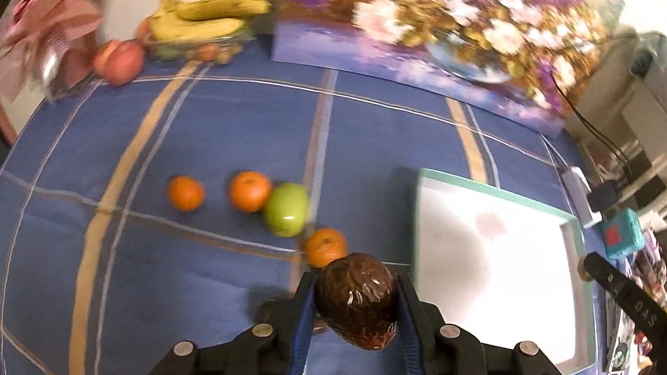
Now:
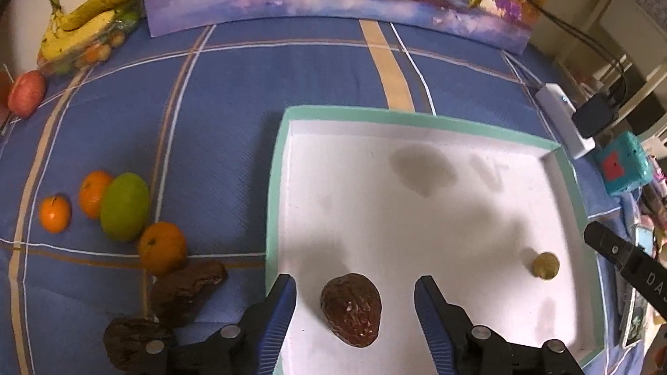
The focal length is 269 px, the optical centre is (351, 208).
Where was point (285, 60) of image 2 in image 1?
[402, 124]
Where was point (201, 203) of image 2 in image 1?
[351, 221]
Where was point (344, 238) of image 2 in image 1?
[447, 261]
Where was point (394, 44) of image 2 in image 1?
[472, 125]
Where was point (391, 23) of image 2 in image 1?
[468, 105]
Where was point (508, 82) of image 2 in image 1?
[544, 164]
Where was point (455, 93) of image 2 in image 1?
[510, 172]
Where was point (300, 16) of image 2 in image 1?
[403, 84]
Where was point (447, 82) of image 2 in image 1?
[505, 162]
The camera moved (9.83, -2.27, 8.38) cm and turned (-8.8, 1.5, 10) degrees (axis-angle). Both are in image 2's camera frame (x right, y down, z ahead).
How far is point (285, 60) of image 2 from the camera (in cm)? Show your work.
Same point in image 1: (402, 124)
Lens distortion: too large to triangulate
Depth ≈ 23.1 cm
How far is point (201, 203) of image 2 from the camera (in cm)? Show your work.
Same point in image 1: (351, 221)
Lens distortion: too large to triangulate
Depth ≈ 17.0 cm
